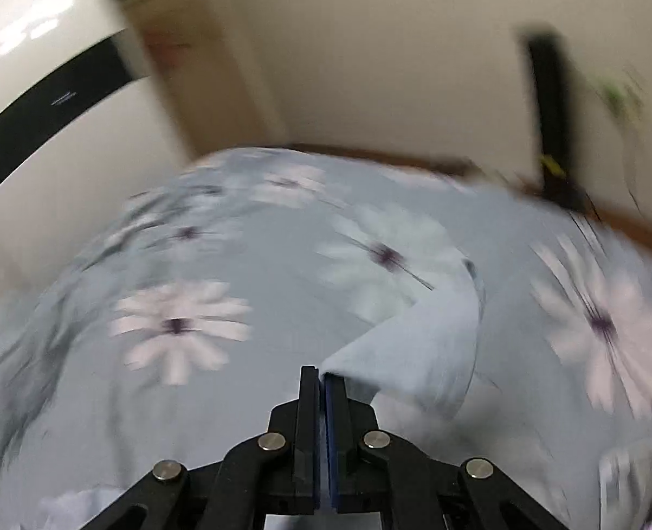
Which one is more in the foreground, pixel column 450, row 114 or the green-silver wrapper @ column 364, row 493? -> This photo doesn't show any green-silver wrapper.
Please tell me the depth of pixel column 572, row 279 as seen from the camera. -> Roughly 28.3 cm from the viewpoint.
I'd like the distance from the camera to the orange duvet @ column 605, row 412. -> The camera can't see the orange duvet from here.
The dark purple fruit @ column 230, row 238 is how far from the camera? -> This image doesn't seem to have a dark purple fruit in it.
